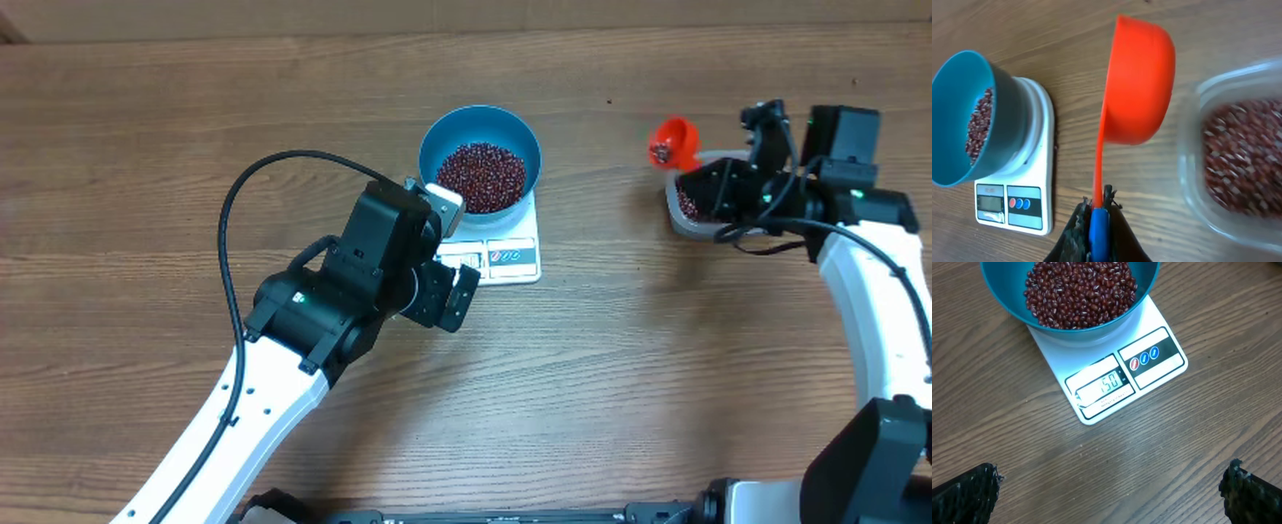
Query: please estimate depth for the flat white rectangular kitchen scale near (1160, 327)
In cm, please. Roughly is fine. Say it as you would aloud.
Result: Twenty-nine centimetres
Query: Checking: how far is point (937, 412) from my camera right now, in cm? Roughly is fine. Say it as you would aloud.
Result: Thirty centimetres
Query: What is the distance between the camera and point (1239, 352), in cm? Roughly is fine. Say it as you would aloud.
Result: Thirty-one centimetres
Query: I want to know how far point (1111, 510) is from the camera. In cm, please. Roughly is fine. Say it as you would aloud.
Result: Twenty-eight centimetres
Query: Measure the straight-line distance from the flat white rectangular kitchen scale near (1160, 327) to point (1111, 510). In cm, please. Roughly is fine. Say it as you would aloud.
Result: Twenty-three centimetres
